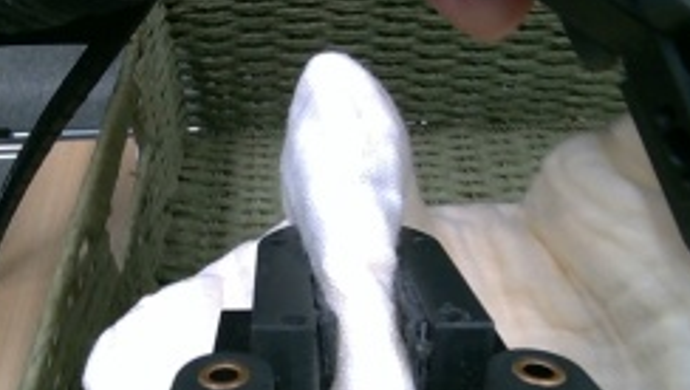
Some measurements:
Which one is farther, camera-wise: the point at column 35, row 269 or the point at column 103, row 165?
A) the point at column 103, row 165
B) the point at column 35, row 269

B

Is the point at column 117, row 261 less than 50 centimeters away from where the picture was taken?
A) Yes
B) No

A

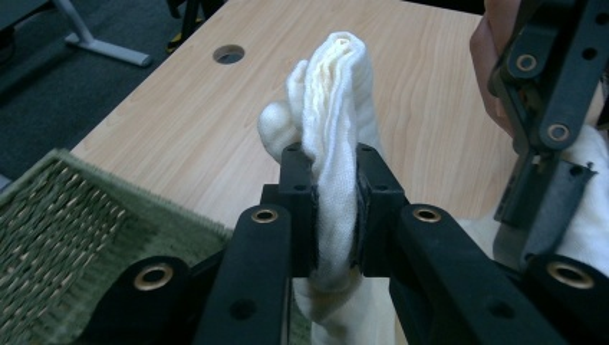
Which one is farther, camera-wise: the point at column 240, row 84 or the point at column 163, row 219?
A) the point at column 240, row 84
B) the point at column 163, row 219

A

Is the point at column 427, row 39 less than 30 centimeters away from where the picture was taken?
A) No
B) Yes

A

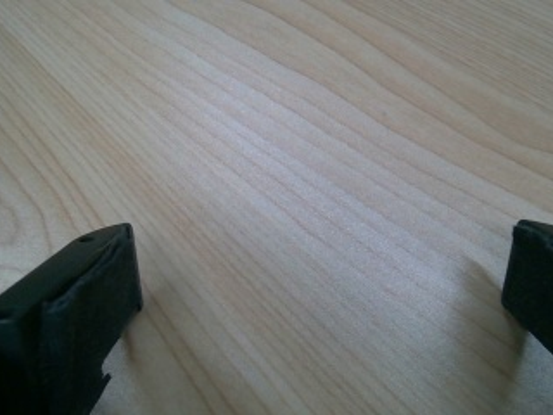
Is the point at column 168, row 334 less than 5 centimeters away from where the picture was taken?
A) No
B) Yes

A

